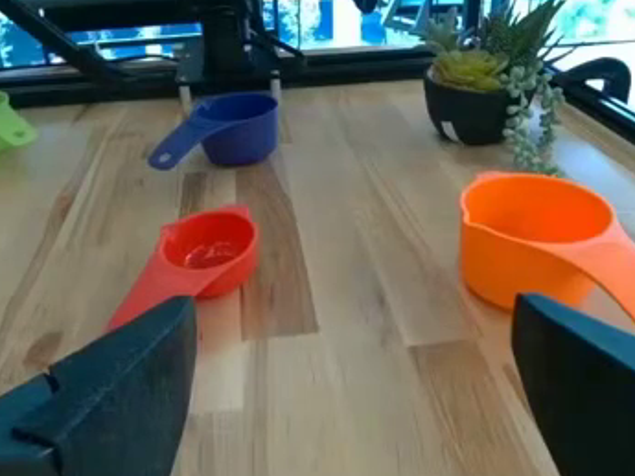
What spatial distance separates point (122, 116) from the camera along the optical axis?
0.657 metres

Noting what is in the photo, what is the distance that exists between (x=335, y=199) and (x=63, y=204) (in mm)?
220

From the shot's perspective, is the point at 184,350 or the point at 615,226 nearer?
the point at 184,350

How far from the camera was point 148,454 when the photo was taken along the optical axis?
83 millimetres

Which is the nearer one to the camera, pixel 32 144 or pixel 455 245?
pixel 455 245

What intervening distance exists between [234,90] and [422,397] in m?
0.508

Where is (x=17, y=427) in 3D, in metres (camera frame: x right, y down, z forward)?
(-0.031, 0.019, 0.061)

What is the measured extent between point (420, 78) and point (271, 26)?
0.196 m

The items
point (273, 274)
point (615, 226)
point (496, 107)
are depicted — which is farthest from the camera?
point (496, 107)

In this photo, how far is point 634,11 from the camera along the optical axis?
3.385m

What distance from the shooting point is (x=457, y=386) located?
30.1 centimetres

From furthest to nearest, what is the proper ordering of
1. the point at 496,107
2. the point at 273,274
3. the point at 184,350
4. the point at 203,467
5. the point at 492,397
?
1. the point at 496,107
2. the point at 273,274
3. the point at 492,397
4. the point at 203,467
5. the point at 184,350

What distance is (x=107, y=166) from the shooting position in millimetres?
544

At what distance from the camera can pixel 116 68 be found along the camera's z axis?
2.323 ft

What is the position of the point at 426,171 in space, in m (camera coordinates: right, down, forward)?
(0.092, -0.057, 0.512)

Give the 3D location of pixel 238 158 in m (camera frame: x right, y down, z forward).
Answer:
(-0.070, -0.070, 0.523)

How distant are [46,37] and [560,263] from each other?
1.968ft

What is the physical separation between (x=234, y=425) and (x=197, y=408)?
0.022 meters

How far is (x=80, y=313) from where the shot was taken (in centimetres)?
35.7

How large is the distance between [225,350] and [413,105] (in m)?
0.418

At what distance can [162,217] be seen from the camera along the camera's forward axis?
45.5cm

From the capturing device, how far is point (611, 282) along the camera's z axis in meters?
0.288

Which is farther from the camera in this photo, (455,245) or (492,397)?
(455,245)
